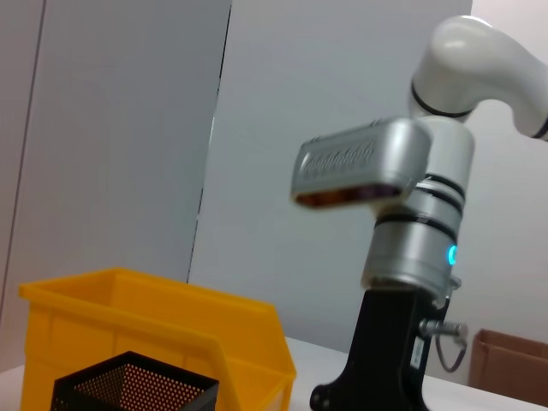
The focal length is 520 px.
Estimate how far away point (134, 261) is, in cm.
74.4
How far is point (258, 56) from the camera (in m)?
0.903
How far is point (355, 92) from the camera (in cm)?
88.6
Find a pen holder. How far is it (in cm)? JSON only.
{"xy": [129, 386], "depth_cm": 35.8}
